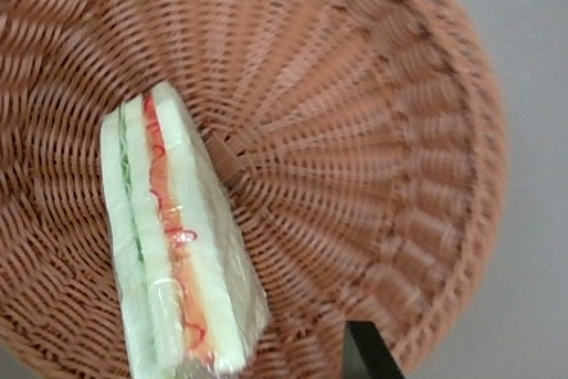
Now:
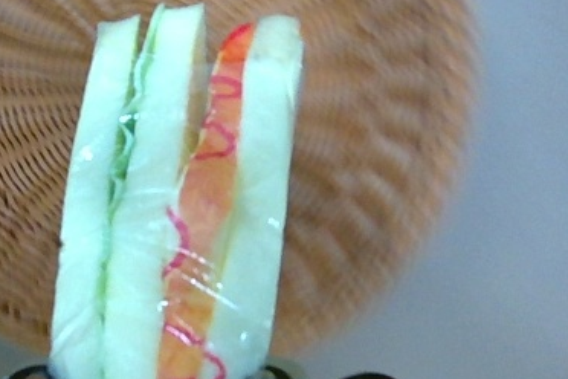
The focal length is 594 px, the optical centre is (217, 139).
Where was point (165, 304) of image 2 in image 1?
moved
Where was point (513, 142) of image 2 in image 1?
[536, 207]
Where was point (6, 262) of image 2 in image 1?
[79, 331]
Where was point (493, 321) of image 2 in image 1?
[523, 368]
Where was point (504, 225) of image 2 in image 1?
[530, 281]
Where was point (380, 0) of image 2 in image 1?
[416, 91]
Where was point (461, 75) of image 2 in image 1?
[494, 163]
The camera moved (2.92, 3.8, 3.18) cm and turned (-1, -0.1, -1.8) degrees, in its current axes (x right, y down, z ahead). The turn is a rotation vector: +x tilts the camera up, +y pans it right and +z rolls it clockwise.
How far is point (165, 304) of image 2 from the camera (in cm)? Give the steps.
Same point in image 1: it moved, so can't triangulate
Depth ≈ 10.9 cm
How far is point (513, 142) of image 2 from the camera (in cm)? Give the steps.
Same point in image 1: (536, 207)
Lens distortion: small
Corrected for the turn = (536, 207) rotated by (1, 0.1, 1.8) degrees = (535, 207)
Parallax in y = 207 - 142 = 65 px
Pixels from centre = 207 - 139 = 68 px
Depth = (focal length · move down - pixels from centre · move ahead) / parallax = (594 · 3.8 - 68 · 3.18) / 65 = (2257.2 - 216.24) / 65 = 2040.96 / 65 = 31.4 cm
